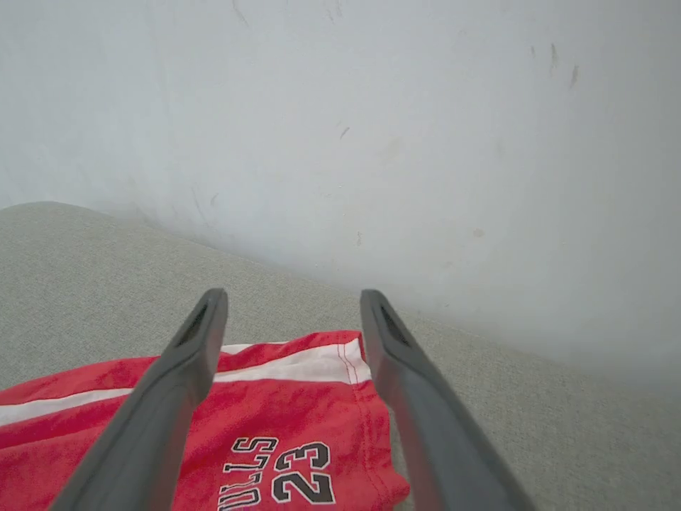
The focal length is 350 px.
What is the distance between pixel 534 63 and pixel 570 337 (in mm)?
292

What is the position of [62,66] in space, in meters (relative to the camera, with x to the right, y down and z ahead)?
(-0.420, -0.289, 0.469)

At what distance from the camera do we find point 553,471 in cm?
23.5

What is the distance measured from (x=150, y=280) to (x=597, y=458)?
399 mm

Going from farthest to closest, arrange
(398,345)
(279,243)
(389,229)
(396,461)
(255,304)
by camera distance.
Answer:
(279,243) > (389,229) > (255,304) > (396,461) > (398,345)

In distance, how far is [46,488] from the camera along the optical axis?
17.4cm

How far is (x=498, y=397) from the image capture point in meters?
0.276

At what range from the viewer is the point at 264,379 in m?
0.249

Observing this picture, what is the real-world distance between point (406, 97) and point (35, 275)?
16.94 inches

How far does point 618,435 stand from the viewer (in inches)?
10.32

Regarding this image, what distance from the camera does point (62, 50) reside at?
0.451 meters

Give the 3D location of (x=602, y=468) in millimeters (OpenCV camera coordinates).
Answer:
(169, 138, 241)

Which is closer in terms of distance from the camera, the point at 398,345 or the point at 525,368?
the point at 398,345

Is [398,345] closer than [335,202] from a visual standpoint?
Yes

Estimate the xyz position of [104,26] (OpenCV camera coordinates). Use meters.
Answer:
(-0.302, -0.296, 0.404)

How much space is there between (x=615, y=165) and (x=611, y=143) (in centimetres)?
1.9

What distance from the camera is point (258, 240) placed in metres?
0.521

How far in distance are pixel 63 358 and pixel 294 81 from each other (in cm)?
33.7

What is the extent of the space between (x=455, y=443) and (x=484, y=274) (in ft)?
1.222

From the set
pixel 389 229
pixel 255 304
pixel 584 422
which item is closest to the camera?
pixel 584 422

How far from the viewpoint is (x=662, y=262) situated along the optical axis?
0.334 metres

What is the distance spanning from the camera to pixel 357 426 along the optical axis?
0.757ft

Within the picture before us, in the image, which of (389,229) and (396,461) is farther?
(389,229)
